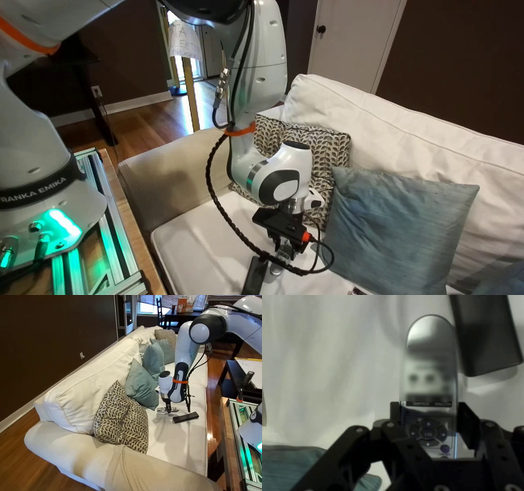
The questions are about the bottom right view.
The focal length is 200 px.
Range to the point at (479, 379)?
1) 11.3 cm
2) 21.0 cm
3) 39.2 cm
2
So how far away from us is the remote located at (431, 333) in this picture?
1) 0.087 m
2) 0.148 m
2
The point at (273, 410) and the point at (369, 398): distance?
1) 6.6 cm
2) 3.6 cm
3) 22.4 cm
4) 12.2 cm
4
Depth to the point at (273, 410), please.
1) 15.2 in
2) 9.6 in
2
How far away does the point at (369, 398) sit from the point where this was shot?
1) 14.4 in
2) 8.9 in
2
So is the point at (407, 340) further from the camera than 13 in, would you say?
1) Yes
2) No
2
